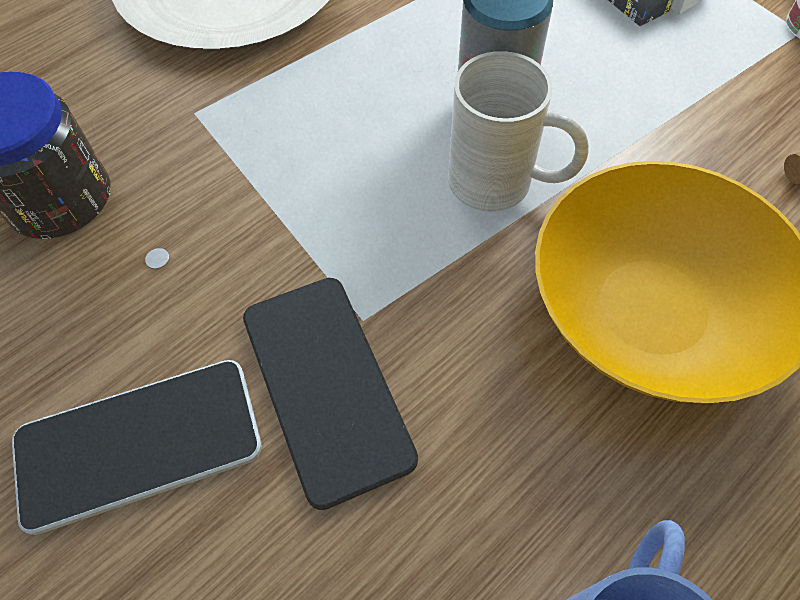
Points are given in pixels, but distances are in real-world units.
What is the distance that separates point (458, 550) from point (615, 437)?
0.131 m

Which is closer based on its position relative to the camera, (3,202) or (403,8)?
(3,202)

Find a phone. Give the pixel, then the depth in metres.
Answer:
(329, 394), 0.475 metres

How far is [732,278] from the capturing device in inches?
20.08

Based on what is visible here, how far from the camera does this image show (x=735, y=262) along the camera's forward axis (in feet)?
1.675

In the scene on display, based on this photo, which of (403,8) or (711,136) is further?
(403,8)

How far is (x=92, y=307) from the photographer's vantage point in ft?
1.710

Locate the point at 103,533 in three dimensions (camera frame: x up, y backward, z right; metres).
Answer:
(-0.149, -0.440, -0.190)

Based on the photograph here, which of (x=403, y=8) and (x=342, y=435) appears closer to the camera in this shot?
(x=342, y=435)

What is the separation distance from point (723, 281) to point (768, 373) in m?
0.093

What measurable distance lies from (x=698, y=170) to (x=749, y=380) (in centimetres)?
15.9

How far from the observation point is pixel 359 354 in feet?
1.605

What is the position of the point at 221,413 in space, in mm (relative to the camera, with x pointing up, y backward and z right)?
(-77, -470, -122)

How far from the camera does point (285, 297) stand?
513mm

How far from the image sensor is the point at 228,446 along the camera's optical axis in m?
0.458

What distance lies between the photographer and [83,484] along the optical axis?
0.448 meters

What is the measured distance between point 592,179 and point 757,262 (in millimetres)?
133

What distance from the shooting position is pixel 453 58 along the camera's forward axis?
0.645 m
